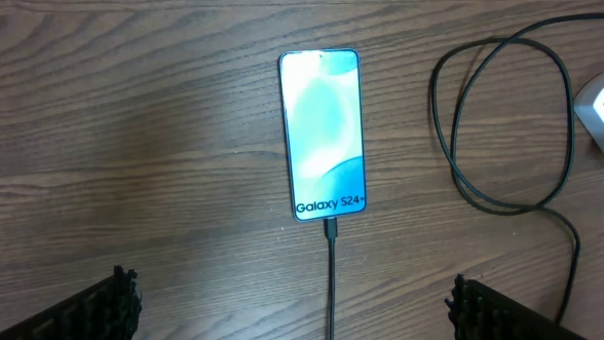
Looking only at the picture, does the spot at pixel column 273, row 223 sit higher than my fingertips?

Yes.

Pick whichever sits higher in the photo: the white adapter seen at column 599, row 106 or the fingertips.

The white adapter seen at column 599, row 106.

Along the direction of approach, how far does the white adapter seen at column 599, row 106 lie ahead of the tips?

29.4 cm.

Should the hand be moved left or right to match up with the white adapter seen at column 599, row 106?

Right.

